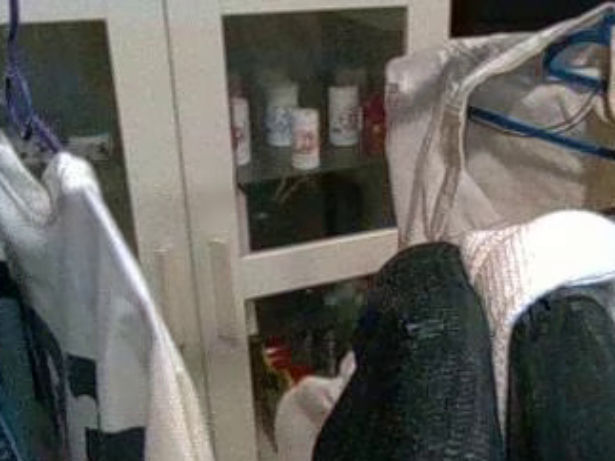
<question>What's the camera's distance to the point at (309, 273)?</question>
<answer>105.9cm</answer>
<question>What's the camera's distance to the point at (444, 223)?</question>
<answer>62.0cm</answer>
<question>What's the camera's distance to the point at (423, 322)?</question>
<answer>7.1cm</answer>
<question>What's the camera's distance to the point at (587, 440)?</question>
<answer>6.0cm</answer>
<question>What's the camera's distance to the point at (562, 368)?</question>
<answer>6.8cm</answer>
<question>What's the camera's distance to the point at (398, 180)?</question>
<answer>62.3cm</answer>
